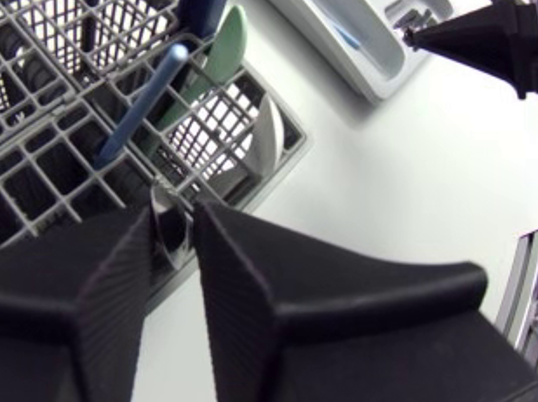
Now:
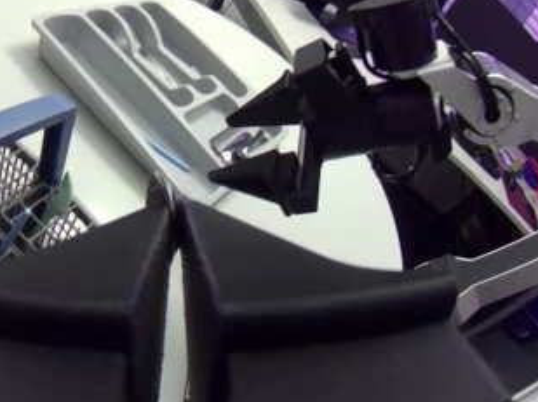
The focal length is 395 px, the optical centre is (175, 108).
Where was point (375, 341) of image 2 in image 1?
on the gripper
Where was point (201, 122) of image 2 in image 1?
out of view
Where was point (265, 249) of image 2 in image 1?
on the gripper
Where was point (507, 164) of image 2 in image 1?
out of view
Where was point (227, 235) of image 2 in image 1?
on the gripper
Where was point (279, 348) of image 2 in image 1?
on the gripper
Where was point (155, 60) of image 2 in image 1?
out of view
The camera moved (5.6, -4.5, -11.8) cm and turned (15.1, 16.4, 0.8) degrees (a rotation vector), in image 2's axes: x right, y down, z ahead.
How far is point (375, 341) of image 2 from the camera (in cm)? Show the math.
Match in image 1: it moves with the camera, so can't triangulate
Depth by eye ≈ 3.6 cm
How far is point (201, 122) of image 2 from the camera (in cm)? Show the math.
Match in image 1: out of view, so can't triangulate
Depth by eye ≈ 60.3 cm
